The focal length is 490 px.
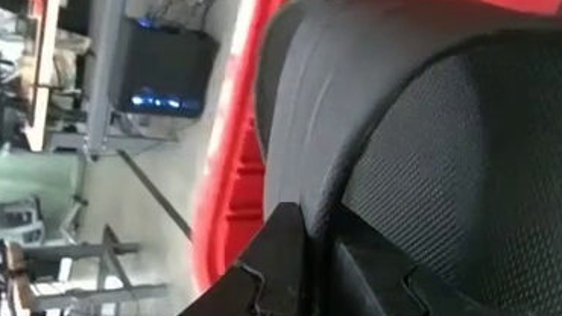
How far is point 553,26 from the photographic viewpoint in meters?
0.089

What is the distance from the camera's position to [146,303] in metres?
3.500

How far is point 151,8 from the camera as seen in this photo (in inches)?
119.20

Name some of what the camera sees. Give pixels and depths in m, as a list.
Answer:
- strap (324, 166): 0.091 m

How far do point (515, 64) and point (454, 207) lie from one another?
42 mm

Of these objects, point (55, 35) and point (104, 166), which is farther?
point (104, 166)

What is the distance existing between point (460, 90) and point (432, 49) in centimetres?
5.8

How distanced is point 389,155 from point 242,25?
165 mm

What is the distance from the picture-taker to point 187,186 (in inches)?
128.39

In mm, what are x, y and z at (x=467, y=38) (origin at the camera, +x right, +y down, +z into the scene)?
(31, -20, 81)

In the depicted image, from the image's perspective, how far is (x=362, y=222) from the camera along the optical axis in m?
0.093

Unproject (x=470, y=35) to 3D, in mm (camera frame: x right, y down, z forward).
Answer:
(31, -20, 81)

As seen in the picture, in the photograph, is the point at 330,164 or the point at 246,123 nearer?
the point at 330,164

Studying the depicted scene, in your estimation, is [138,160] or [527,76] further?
[138,160]

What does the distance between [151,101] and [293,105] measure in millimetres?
2721

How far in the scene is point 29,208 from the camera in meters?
4.079

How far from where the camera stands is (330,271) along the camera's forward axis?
0.087 m

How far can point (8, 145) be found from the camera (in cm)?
307.3
